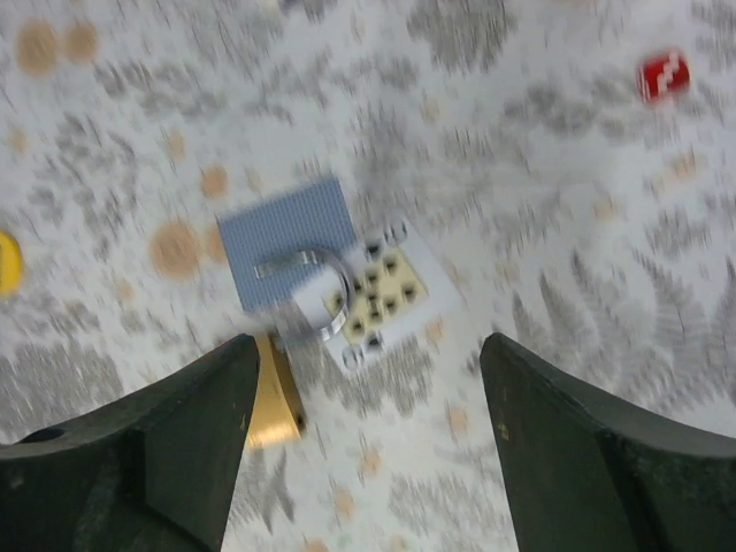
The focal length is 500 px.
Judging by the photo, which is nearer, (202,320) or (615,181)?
(615,181)

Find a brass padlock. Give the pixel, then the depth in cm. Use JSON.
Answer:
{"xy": [270, 397], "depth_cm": 30.3}

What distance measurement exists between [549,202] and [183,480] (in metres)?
0.231

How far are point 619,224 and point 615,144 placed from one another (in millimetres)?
41

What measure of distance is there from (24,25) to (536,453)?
439 millimetres

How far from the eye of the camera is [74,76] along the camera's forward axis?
13.73 inches

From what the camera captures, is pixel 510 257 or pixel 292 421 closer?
pixel 510 257

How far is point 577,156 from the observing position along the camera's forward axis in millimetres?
260

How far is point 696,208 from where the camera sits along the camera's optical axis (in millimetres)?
246

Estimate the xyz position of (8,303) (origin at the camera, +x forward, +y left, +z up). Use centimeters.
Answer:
(38.3, 27.8, -2.1)

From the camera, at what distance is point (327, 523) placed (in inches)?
12.56

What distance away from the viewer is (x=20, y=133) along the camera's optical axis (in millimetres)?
367

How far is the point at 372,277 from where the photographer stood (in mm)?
296

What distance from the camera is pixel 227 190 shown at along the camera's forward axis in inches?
12.62

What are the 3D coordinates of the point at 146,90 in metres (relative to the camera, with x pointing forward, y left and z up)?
(0.332, 0.148, 0.124)

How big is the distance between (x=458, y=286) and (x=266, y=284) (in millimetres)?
121

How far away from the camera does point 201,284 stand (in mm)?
331
